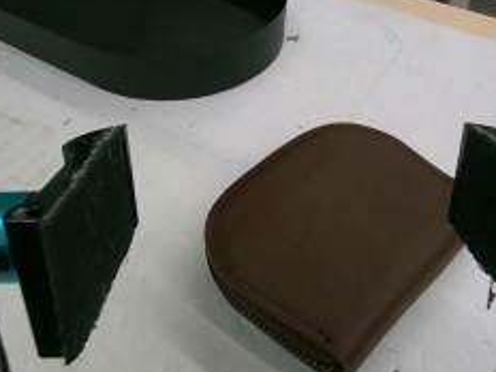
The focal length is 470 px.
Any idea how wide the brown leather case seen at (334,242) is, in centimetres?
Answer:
8.3
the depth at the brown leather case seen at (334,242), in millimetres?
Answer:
177
